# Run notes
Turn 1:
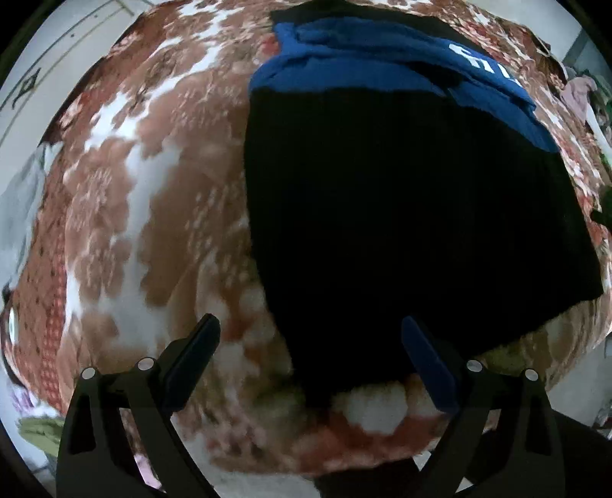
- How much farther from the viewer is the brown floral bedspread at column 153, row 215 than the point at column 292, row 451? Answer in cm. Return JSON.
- {"result_cm": 5.9}
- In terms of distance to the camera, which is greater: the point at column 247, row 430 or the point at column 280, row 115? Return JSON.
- {"result": "point at column 280, row 115"}
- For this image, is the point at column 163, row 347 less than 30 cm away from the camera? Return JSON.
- {"result": true}
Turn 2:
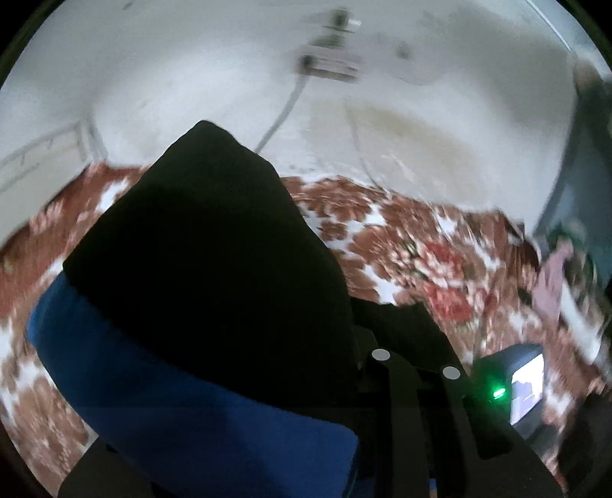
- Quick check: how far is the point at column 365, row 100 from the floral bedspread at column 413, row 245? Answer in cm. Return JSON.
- {"result_cm": 45.6}
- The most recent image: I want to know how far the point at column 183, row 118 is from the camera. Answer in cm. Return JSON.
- {"result_cm": 60.3}
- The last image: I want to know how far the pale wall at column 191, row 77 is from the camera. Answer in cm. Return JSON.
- {"result_cm": 52.1}
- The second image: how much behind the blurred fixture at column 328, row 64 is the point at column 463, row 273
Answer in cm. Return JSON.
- {"result_cm": 8.0}
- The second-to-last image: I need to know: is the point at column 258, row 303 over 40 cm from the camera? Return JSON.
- {"result": false}
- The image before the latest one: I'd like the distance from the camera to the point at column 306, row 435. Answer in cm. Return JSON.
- {"result_cm": 13.2}
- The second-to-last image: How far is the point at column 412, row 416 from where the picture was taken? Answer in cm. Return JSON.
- {"result_cm": 13.5}
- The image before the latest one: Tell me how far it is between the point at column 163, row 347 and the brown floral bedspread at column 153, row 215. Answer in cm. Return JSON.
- {"result_cm": 12.1}
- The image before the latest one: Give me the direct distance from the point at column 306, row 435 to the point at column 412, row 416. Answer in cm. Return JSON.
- {"result_cm": 8.1}
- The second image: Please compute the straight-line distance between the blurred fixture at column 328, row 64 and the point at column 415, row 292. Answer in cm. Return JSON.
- {"result_cm": 64.3}
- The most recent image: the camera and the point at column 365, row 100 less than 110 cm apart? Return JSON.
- {"result": true}
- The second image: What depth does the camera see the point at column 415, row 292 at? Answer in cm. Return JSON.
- {"result_cm": 48.7}
